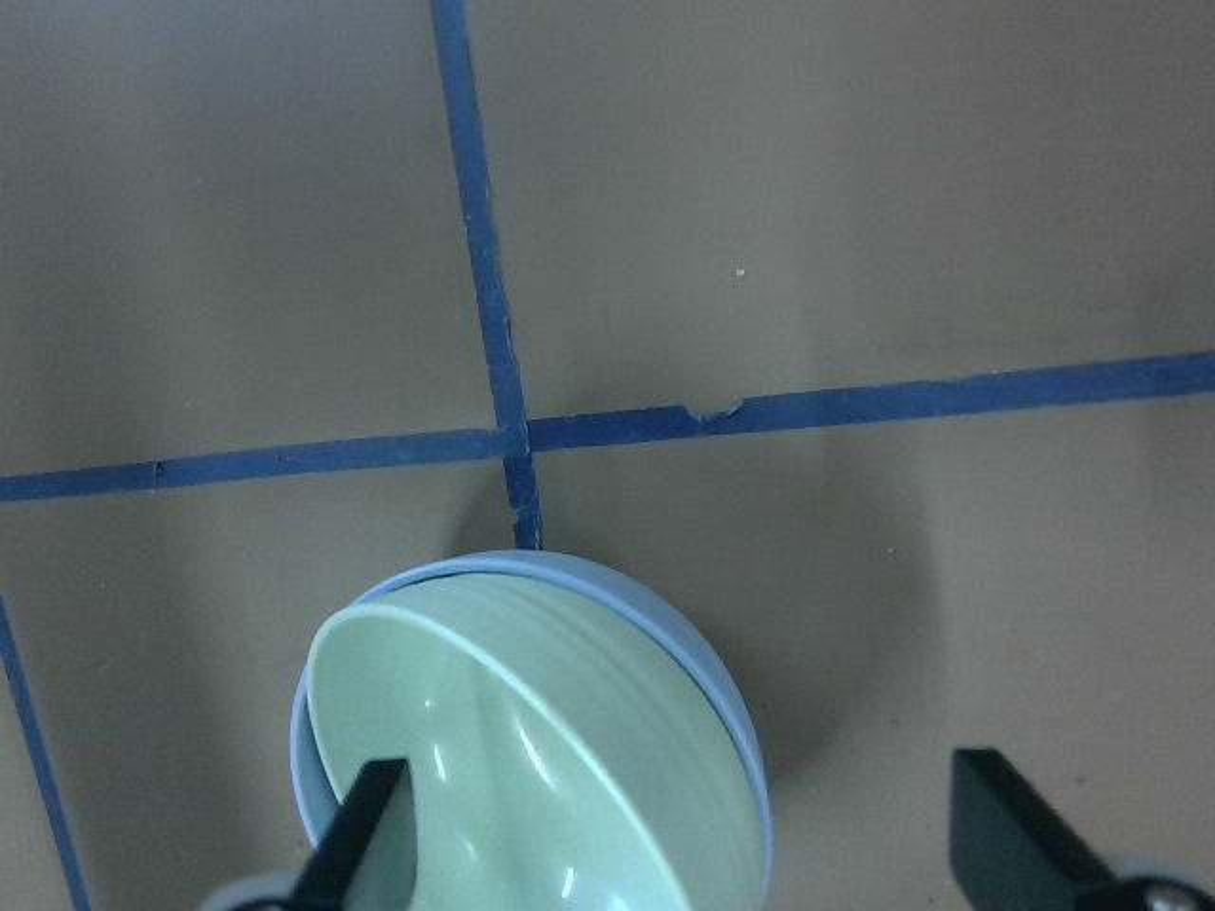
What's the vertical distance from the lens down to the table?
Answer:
0.244 meters.
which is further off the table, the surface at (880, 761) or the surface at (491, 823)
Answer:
The surface at (491, 823).
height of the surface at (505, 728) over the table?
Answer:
0.018 meters.
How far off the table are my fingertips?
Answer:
0.104 meters.
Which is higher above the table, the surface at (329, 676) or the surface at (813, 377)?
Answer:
The surface at (329, 676).
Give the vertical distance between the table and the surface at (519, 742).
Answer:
0.018 meters.
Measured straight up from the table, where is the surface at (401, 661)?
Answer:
0.037 meters.
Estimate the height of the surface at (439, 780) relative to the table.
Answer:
0.026 meters.
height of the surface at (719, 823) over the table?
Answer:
0.078 meters.
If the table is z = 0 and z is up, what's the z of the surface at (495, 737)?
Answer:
0.019 meters.
